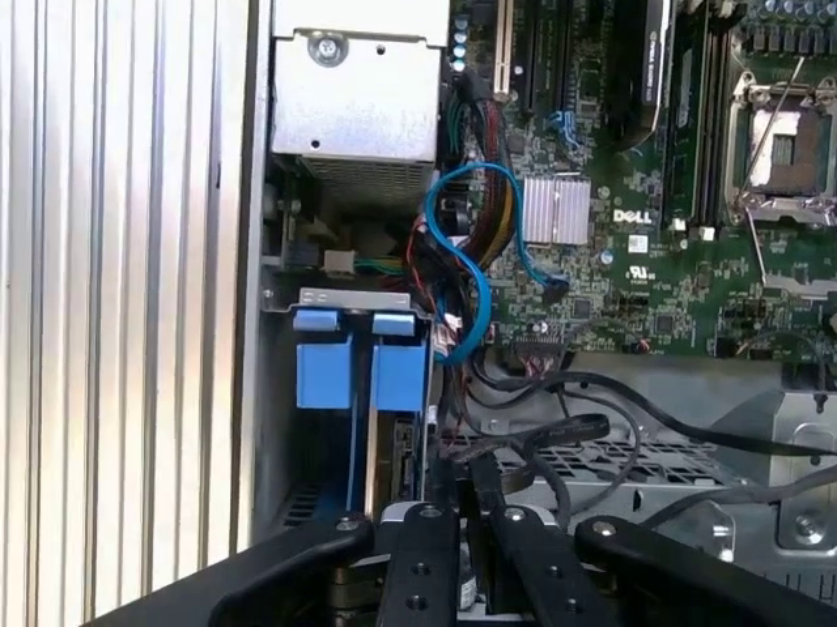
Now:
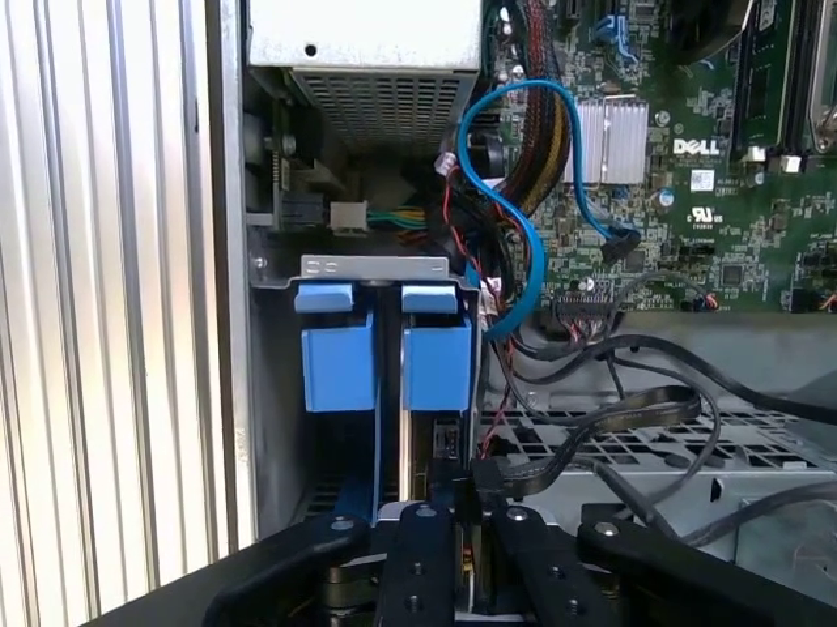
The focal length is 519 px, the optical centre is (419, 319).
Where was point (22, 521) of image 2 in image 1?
[33, 522]
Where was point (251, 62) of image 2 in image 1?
[273, 149]
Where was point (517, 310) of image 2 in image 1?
[469, 341]
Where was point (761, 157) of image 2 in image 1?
[682, 227]
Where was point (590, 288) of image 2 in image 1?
[544, 330]
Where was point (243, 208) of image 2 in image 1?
[260, 252]
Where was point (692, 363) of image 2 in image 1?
[633, 399]
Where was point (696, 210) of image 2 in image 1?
[633, 268]
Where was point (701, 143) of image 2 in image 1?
[636, 213]
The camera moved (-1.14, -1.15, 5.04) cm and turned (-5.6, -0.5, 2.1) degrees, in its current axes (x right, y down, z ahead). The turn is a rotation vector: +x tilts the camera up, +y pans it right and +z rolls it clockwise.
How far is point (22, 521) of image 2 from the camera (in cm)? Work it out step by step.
Match in image 1: (33, 522)
Lens distortion: small
With the camera's turn undone = (33, 522) rotated by (5.6, 0.5, -2.1) degrees = (59, 478)
Parallax in y = 478 − 521 = -43 px
Pixels from centre = 478 − 319 = 159 px
Depth = (focal length × move down − pixels from centre × move ahead) ÷ parallax = (519 × (-1.15) − 159 × 5.04) ÷ (-43) = (-596.85 − 801.36) ÷ (-43) = -1398.21 ÷ (-43) = 32.5 cm
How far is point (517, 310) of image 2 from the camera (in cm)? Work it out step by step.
Match in image 1: (469, 341)
Lens distortion: small
With the camera's turn undone = (469, 341) rotated by (5.6, 0.5, -2.1) degrees = (473, 288)
Parallax in x = 473 − 517 = -44 px
Pixels from centre = 473 − 419 = 54 px
Depth = (focal length × move right − pixels from centre × move ahead) ÷ parallax = (519 × (-1.14) − 54 × 5.04) ÷ (-44) = (-591.66 − 272.16) ÷ (-44) = -863.82 ÷ (-44) = 19.6 cm
